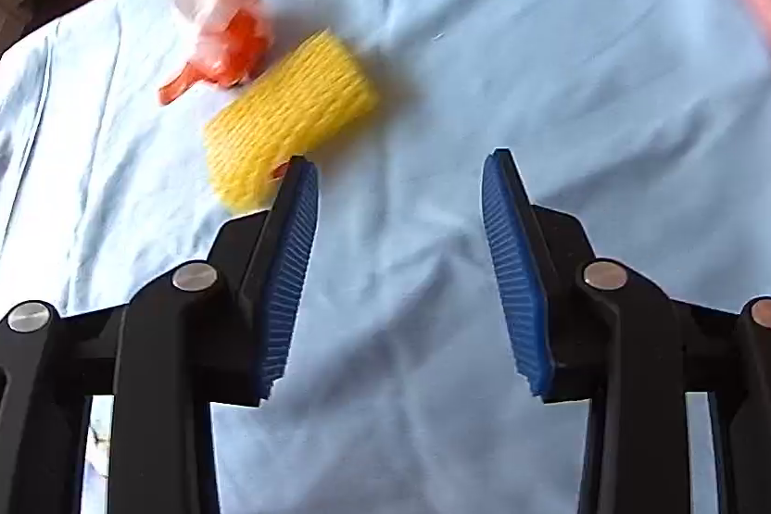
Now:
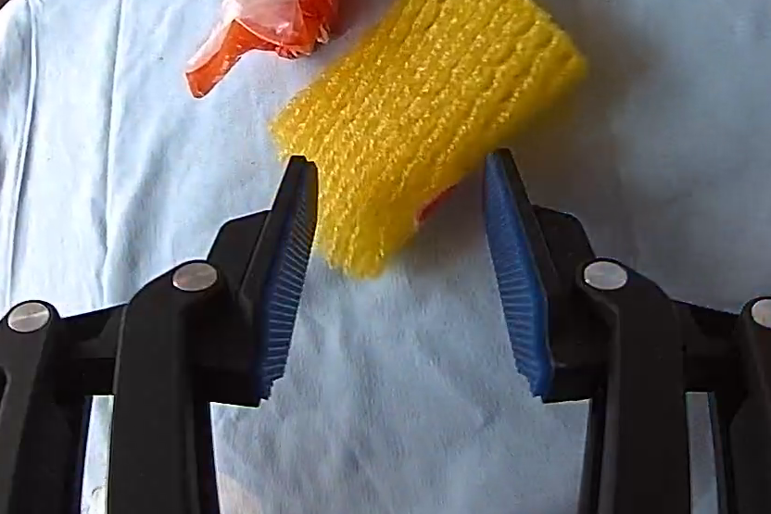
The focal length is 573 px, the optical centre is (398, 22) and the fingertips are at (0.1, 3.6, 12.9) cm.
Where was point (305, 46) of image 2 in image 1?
[232, 83]
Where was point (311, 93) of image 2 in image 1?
[228, 107]
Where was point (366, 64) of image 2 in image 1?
[260, 92]
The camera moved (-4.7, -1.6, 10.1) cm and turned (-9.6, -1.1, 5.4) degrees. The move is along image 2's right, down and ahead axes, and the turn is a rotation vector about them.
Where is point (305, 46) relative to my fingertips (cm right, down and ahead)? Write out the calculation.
Match in image 1: (232, 83)
Lens distortion: too large to triangulate
Depth by eye ~ 15.9 cm
Right of the camera = (x - centre x) * depth / focal length = (305 - 398) * 15.9 / 573 = -2.6 cm
Down from the camera = (y - centre y) * depth / focal length = (46 - 22) * 15.9 / 573 = 0.7 cm
Offset = (right, down, depth) - fingertips = (-2.6, 0.7, 15.9) - (0.1, 3.6, 12.9) = (-2.7, -2.9, 3.0) cm
Between the fingers? no
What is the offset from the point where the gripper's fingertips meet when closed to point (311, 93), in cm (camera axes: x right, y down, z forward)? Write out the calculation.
Match in image 1: (228, 107)
Lens distortion: too large to triangulate
Depth by eye ~ 15.8 cm
Right of the camera = (x - centre x) * depth / focal length = (311 - 398) * 15.8 / 573 = -2.4 cm
Down from the camera = (y - centre y) * depth / focal length = (93 - 22) * 15.8 / 573 = 2.0 cm
Offset = (right, down, depth) - fingertips = (-2.4, 2.0, 15.8) - (0.1, 3.6, 12.9) = (-2.5, -1.6, 2.9) cm
Between the fingers? no
